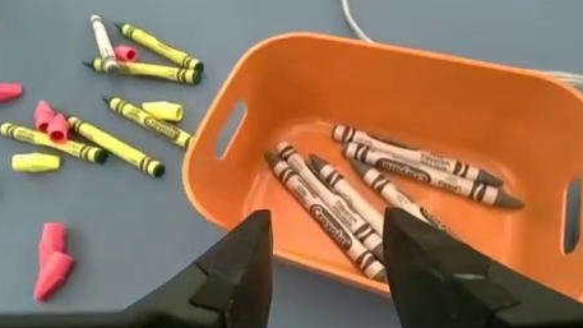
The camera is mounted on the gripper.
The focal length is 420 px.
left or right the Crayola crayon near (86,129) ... Left.
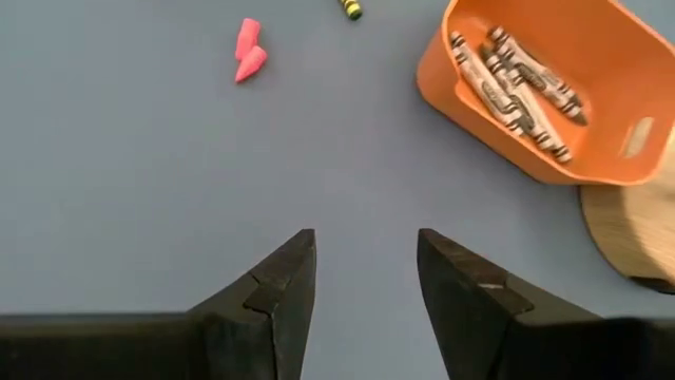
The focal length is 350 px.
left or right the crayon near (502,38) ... Right.
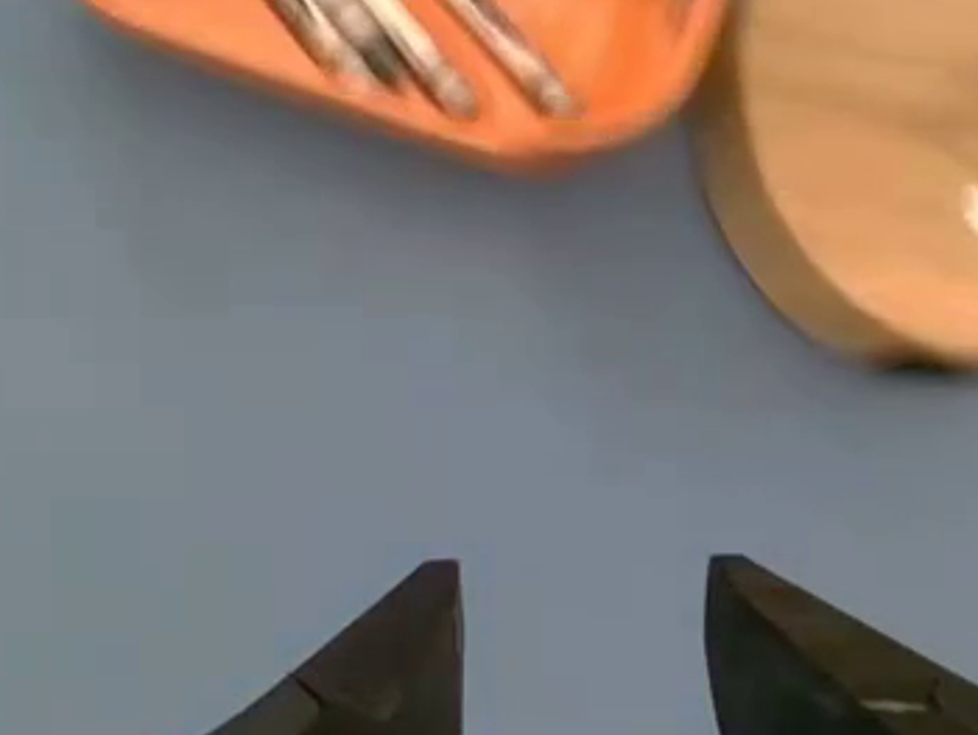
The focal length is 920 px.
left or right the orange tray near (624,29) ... Right.
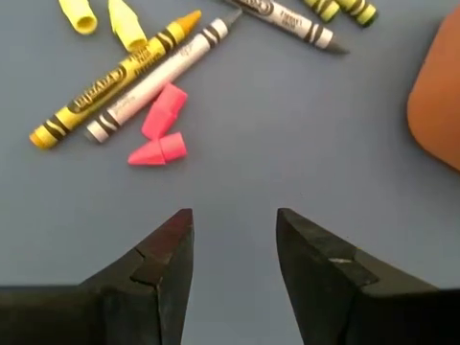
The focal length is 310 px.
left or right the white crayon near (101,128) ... Left.
